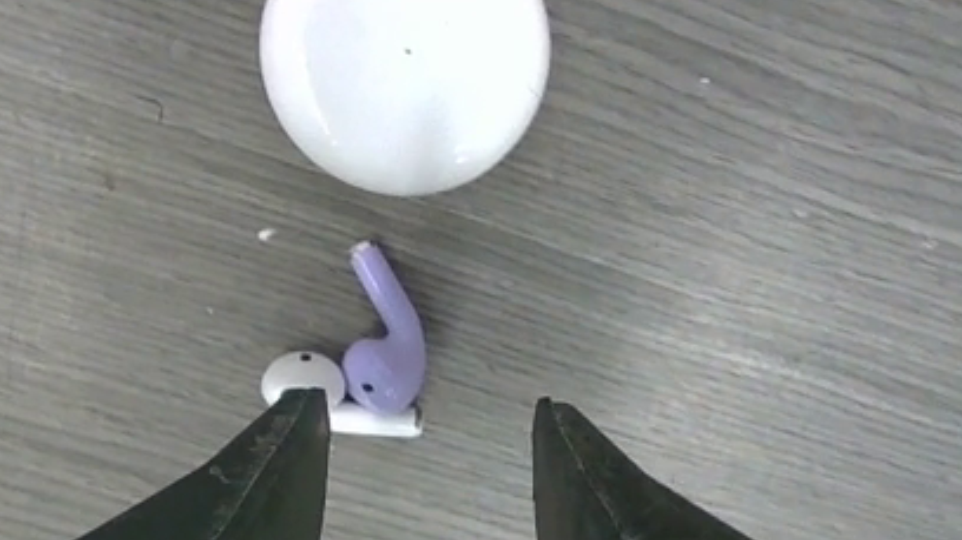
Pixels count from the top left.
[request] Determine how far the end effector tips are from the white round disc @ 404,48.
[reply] About 2 inches.
